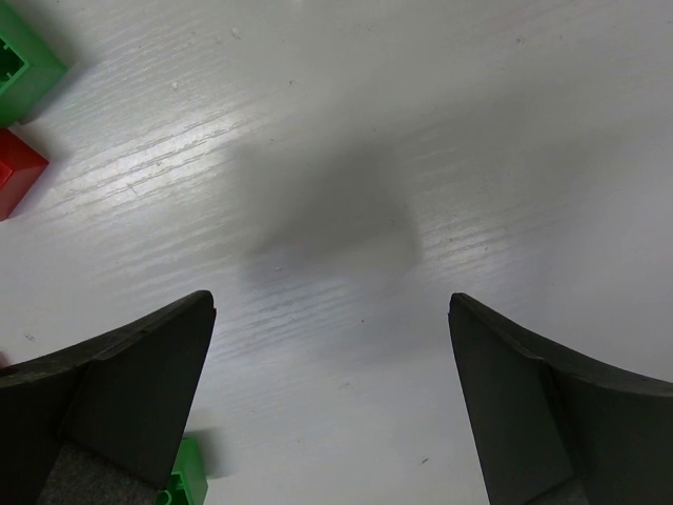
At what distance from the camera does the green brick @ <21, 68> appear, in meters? 0.123 m
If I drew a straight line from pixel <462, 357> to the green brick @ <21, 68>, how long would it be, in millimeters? 163 mm
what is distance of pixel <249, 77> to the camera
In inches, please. 5.8 in
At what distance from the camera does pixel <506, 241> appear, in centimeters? 17.2 cm
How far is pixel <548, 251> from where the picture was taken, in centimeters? 17.4 cm
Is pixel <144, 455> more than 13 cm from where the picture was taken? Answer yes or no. no
